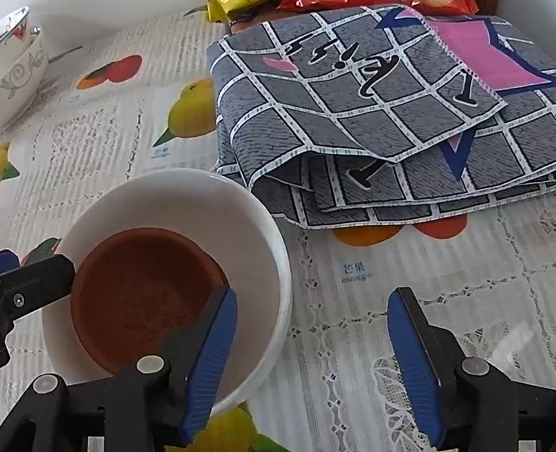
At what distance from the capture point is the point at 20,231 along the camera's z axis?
254 millimetres

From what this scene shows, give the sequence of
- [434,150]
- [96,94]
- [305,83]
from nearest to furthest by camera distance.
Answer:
[434,150], [305,83], [96,94]

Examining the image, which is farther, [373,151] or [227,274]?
[373,151]

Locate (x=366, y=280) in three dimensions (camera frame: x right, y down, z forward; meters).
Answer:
(0.047, 0.030, 0.192)

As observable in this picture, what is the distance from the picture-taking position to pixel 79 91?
0.345 meters

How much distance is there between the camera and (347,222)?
0.190 metres

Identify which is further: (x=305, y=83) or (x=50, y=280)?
(x=305, y=83)

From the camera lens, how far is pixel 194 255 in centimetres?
15.7

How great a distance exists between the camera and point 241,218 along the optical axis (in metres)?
0.164

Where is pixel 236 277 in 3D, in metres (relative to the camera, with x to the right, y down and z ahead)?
(-0.019, 0.023, 0.163)

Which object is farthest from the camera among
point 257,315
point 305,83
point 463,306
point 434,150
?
point 305,83

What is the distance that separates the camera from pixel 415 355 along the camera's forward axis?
80mm

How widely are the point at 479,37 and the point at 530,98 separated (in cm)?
6.8

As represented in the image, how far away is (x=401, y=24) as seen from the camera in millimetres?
231

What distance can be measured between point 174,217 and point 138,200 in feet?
0.068

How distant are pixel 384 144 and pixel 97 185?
21.4 cm

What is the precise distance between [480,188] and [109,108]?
321mm

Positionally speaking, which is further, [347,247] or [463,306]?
[347,247]

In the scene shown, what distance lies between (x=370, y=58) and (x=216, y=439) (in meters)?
0.256

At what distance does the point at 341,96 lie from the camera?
0.728 feet

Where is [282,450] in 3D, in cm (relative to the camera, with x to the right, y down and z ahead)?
(0.0, 10.8, 15.3)

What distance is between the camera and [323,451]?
15.0cm

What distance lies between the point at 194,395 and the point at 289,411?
106 millimetres
